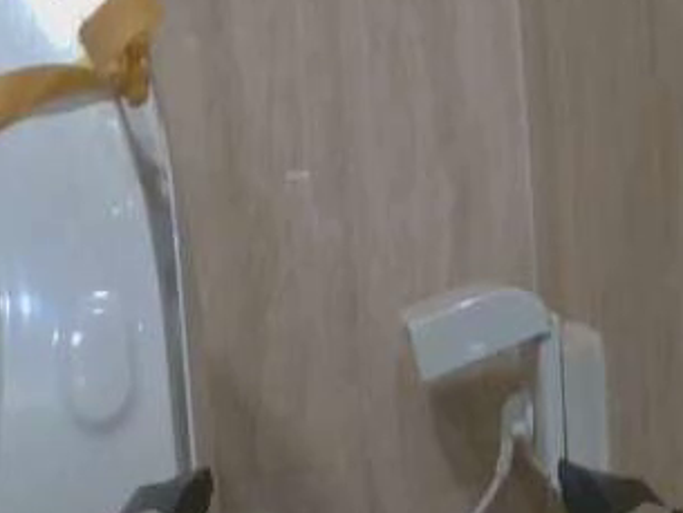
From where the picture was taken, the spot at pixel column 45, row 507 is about 0.32 m away.
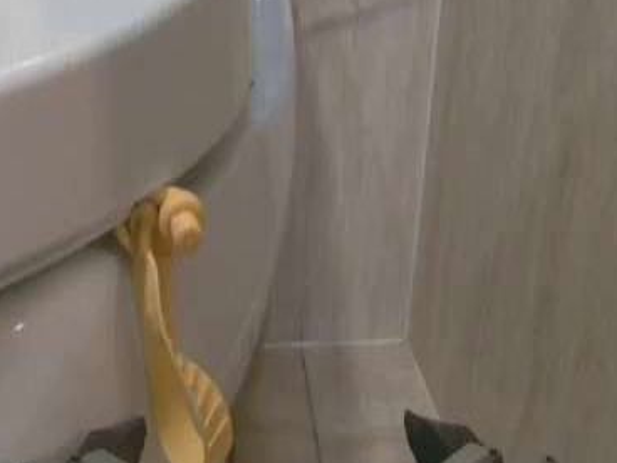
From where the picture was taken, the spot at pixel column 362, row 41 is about 0.76 m away.
